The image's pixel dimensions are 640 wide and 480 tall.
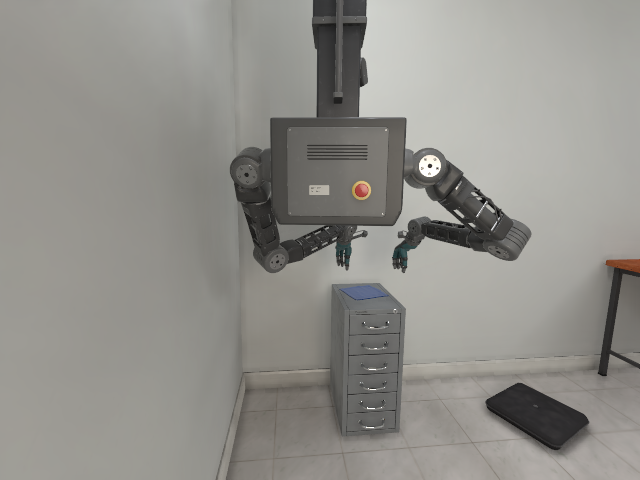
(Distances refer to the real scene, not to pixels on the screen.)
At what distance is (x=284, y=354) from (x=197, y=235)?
1.116 metres

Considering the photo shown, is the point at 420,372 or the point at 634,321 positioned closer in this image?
the point at 420,372

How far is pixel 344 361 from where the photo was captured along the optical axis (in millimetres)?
1369

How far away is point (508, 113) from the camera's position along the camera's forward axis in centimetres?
169.9

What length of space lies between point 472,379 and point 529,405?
1.149 feet

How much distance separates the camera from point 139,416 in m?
0.544

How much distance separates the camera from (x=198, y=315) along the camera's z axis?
2.966 feet

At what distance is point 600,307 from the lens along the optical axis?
1948 millimetres

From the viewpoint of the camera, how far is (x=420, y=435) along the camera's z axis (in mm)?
1437

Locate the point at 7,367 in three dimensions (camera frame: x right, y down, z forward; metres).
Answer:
(-0.297, 0.121, 0.289)

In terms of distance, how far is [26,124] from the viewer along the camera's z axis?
0.312 m

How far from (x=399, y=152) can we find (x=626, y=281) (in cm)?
218.3

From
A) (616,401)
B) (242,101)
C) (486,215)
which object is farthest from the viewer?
(616,401)

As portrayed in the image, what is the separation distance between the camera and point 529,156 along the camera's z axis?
1.749 meters

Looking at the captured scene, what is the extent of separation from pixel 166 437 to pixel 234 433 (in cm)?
88.0

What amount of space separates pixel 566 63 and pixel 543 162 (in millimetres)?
542

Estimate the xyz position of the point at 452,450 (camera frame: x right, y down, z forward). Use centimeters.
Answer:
(58.9, 93.6, 135.4)

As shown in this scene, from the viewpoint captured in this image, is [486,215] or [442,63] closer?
[486,215]

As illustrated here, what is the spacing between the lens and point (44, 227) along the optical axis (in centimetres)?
33.4

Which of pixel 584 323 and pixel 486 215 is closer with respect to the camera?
pixel 486 215

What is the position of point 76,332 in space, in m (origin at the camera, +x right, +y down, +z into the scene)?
(-0.307, 0.117, 0.384)

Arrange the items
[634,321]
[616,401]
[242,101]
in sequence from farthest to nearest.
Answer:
[634,321] > [616,401] > [242,101]

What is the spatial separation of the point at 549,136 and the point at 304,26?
1488 mm
